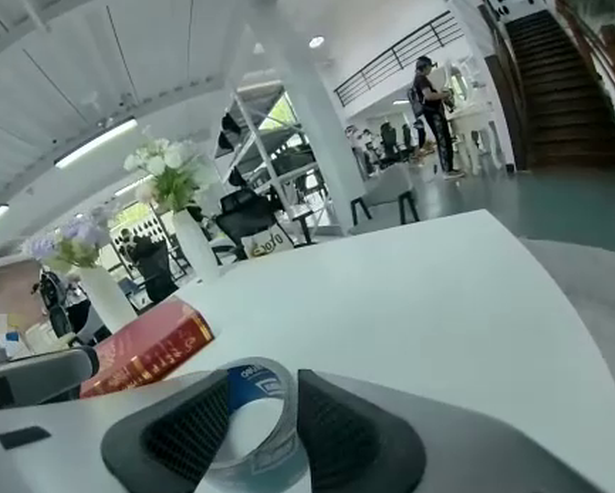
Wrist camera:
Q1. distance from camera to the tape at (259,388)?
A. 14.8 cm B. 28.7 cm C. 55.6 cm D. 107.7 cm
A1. A

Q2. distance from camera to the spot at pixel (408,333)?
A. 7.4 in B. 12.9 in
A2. A

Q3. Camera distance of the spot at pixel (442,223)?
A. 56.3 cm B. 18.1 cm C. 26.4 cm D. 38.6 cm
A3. D

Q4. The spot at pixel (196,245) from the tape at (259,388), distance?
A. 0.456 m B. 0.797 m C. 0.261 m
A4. A

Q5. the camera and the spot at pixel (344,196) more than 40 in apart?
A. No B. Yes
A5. B

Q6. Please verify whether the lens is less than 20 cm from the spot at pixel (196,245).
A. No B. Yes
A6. A

